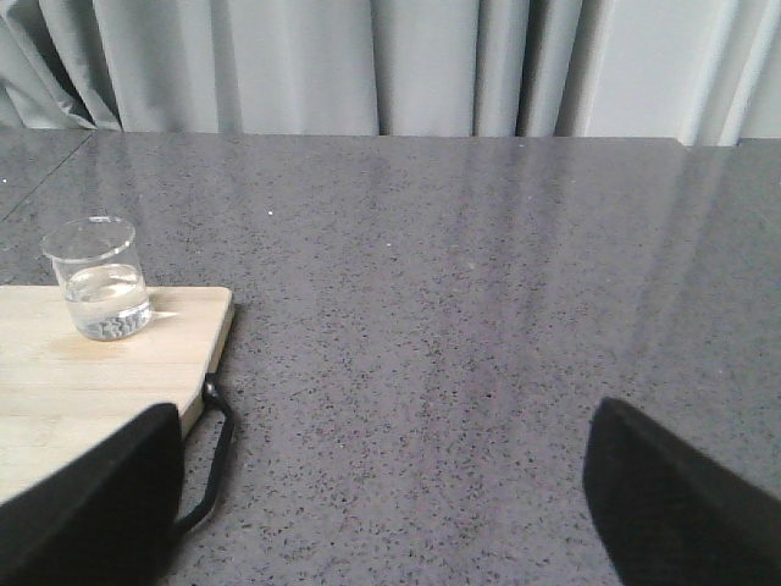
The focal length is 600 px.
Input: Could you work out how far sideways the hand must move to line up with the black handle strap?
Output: left 9.8 cm
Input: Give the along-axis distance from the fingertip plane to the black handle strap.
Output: 19.1 cm
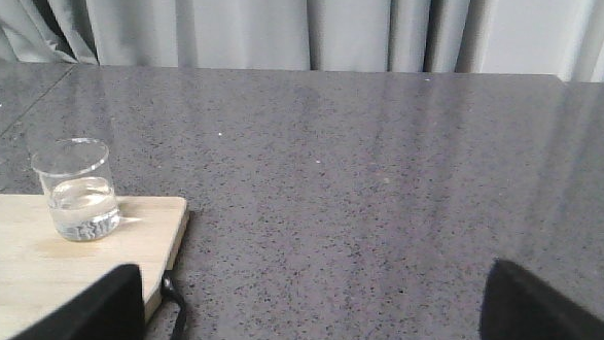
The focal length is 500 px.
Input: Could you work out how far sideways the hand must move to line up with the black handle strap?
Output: left 9.9 cm
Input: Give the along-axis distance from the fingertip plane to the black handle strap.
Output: 18.6 cm
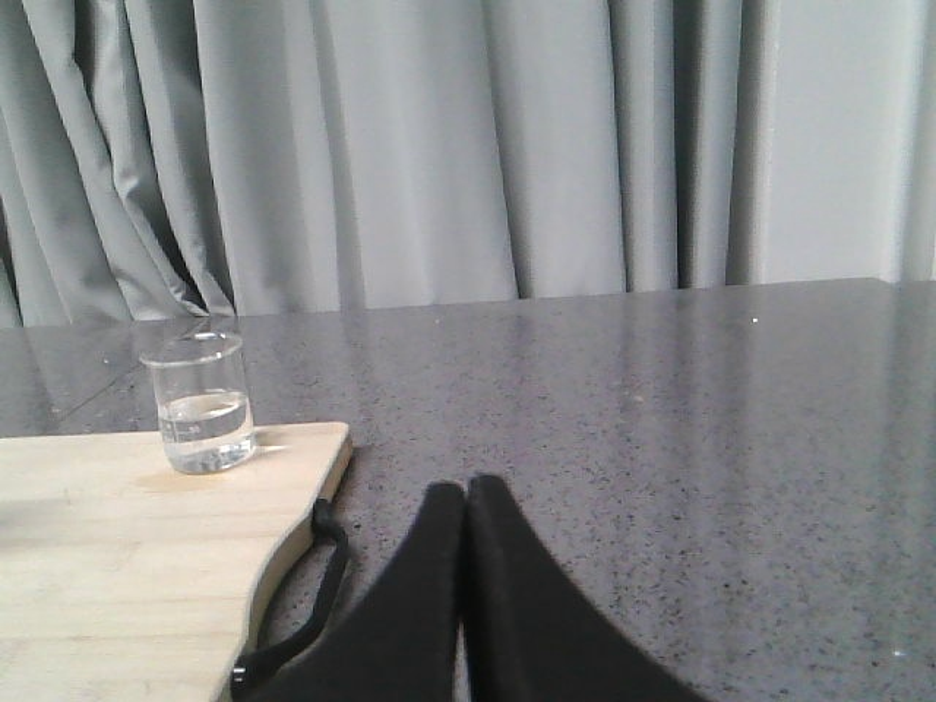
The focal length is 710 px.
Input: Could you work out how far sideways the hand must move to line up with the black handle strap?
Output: left 7.0 cm
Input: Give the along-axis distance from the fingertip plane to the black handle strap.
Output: 8.4 cm
